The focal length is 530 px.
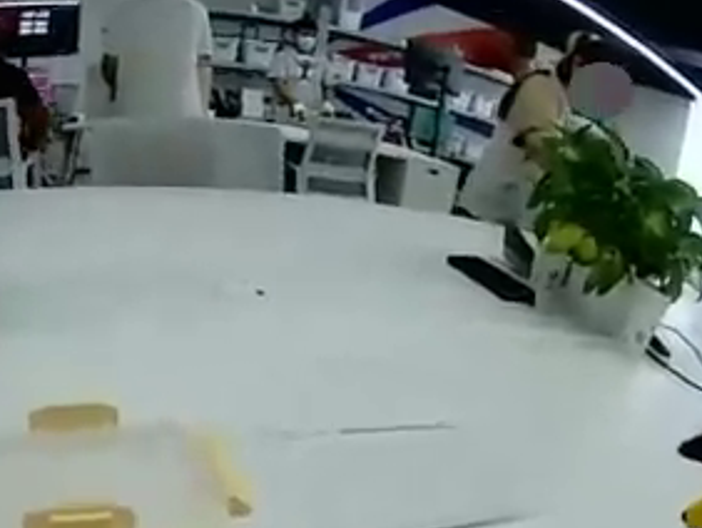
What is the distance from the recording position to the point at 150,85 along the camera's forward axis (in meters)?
2.38

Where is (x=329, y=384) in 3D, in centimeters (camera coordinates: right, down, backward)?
(-1.8, 10.4, -44.9)

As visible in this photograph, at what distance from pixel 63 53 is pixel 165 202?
8.973 feet

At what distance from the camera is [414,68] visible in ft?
15.51

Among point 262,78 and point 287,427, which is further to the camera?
point 262,78

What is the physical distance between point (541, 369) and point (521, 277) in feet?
1.33

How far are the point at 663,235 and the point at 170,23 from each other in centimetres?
238.2

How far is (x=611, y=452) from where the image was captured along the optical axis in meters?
0.46

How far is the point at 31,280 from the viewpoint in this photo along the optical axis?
53.3 cm

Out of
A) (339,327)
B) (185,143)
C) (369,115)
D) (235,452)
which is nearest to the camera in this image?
(235,452)

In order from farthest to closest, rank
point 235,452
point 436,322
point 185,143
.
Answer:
point 185,143 → point 436,322 → point 235,452

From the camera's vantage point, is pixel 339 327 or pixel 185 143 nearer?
pixel 339 327

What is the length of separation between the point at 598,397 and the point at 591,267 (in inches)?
10.20

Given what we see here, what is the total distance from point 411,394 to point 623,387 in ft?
1.17

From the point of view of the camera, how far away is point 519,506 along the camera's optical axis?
0.35m

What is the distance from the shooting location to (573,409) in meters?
0.52

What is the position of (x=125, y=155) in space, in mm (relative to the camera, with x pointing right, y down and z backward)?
(-483, -263, -1094)

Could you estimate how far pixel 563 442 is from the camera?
0.45 meters

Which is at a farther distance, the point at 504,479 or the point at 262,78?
the point at 262,78

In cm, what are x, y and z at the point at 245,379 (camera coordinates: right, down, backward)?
(-8.8, 9.6, -42.5)

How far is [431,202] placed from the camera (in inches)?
146.58

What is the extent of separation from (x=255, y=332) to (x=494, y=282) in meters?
0.49

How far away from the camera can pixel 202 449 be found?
0.33 meters
